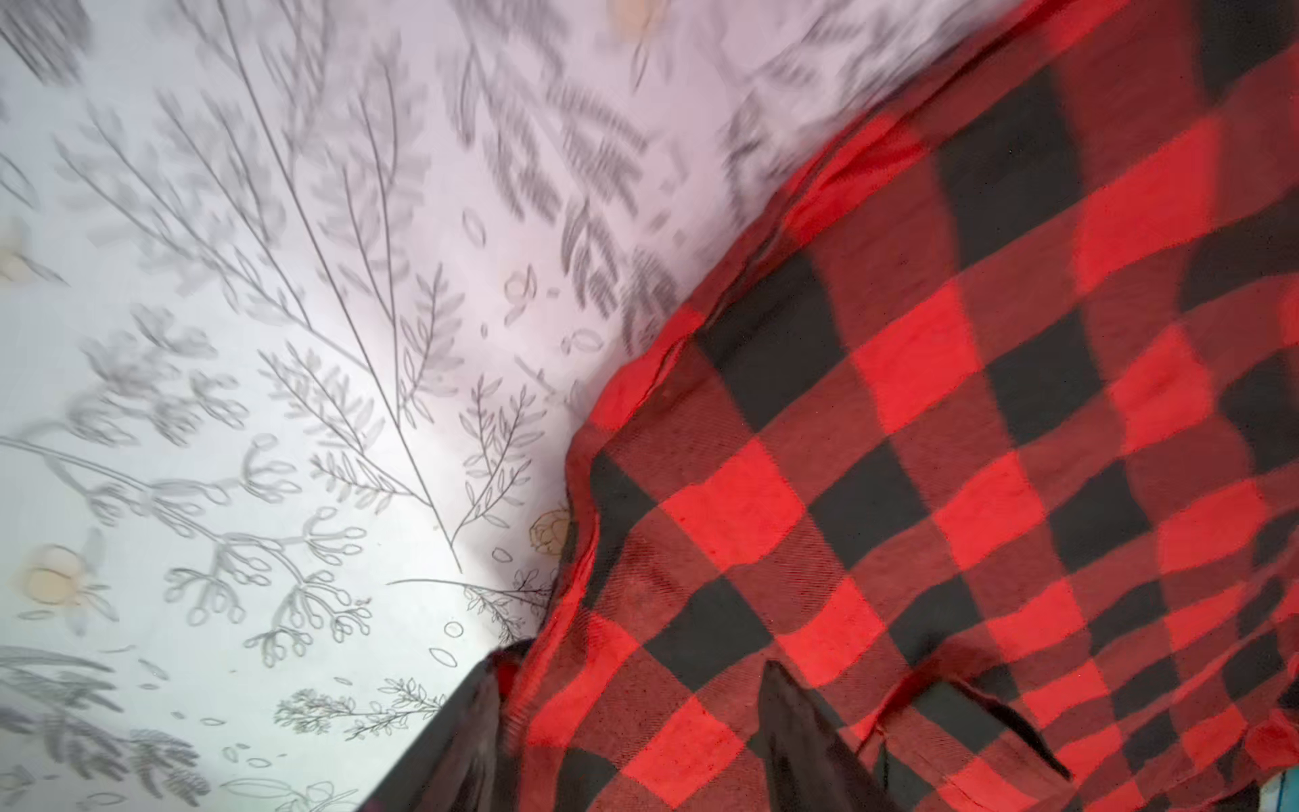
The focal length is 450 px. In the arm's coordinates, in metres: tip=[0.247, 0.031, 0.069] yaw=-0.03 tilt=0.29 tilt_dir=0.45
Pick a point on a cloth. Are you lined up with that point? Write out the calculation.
Cloth: at (936, 469)
Going straight down, the gripper lands at: (588, 551)
Offset right in the image ≈ 0.129 m
Offset up in the image ≈ 0.011 m
Image right, in the arm's axes = (cos(yaw), sin(yaw)) = (cos(-0.03), sin(-0.03)) = (1.000, -0.030)
Image up, in the arm's axes = (-sin(yaw), cos(yaw)) = (0.030, 1.000)
Move = offset right · image right + offset up · image up = 0.129 · (1.000, -0.030) + 0.011 · (0.030, 1.000) = (0.129, 0.007) m
Goal = tip + move = (0.247, 0.031) + (0.129, 0.007) = (0.376, 0.038) m
Distance to move = √(0.129² + 0.007²) = 0.129 m
Lined up (within 0.02 m)? 0.129 ≥ 0.02, so no
